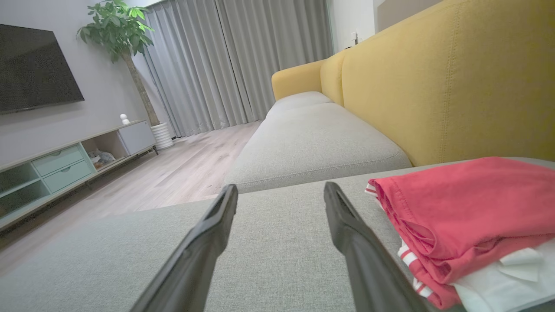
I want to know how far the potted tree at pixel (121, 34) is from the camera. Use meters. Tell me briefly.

Roughly 2.57 m.

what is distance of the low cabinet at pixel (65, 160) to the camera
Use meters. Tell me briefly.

1.75 m or so.

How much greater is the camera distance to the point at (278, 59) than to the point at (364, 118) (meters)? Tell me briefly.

Around 2.31 m deeper.

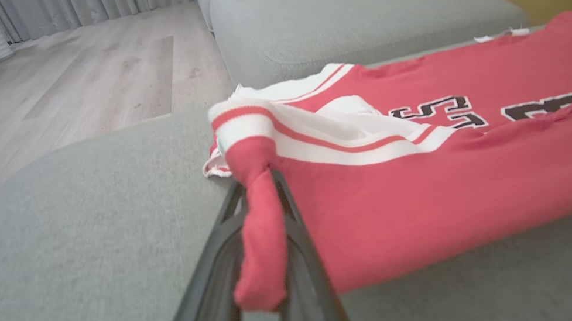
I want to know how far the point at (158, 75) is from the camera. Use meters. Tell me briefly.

Roughly 1.41 m.

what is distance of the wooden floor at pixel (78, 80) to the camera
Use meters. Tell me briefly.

1.50 m or so.

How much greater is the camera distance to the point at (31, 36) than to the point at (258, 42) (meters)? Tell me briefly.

Around 2.09 m deeper.

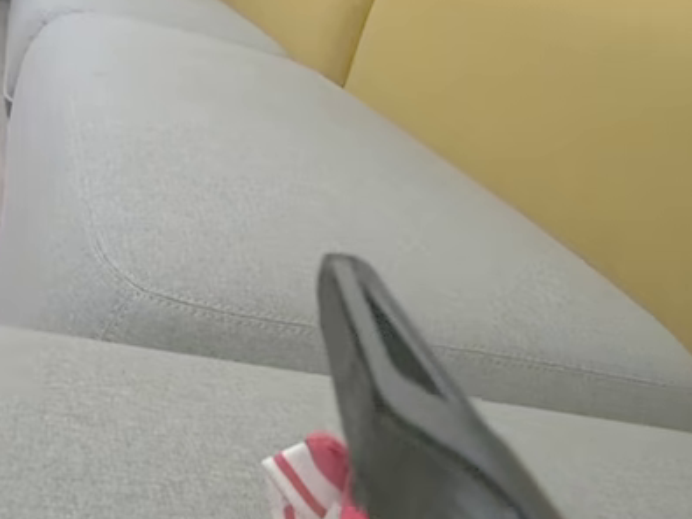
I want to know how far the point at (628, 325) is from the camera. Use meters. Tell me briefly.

Roughly 0.80 m.

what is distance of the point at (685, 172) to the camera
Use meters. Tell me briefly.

0.93 m or so.

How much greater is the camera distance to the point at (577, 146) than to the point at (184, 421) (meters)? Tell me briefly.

Around 0.72 m deeper.

